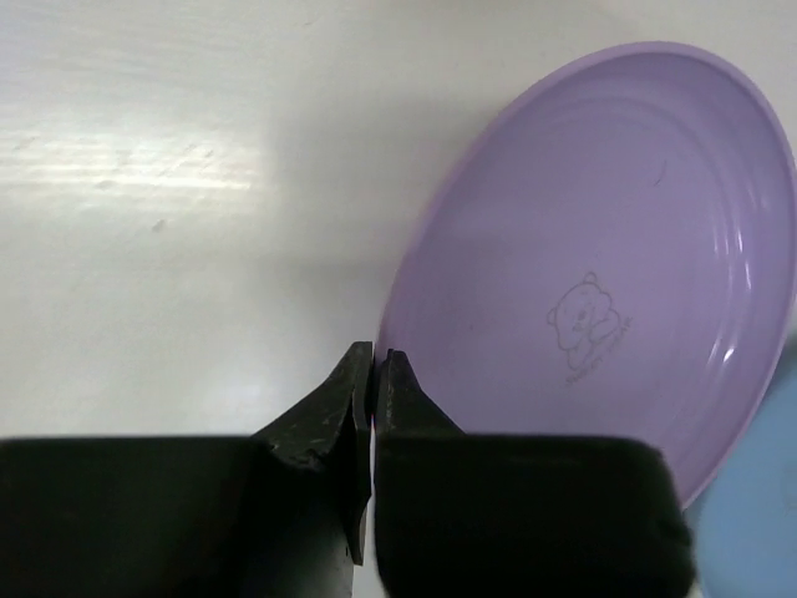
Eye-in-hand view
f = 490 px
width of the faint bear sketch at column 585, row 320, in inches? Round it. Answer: 1 in.
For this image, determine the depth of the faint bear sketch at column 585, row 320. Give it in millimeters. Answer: 196 mm.
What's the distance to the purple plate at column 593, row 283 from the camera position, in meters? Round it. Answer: 0.19 m.
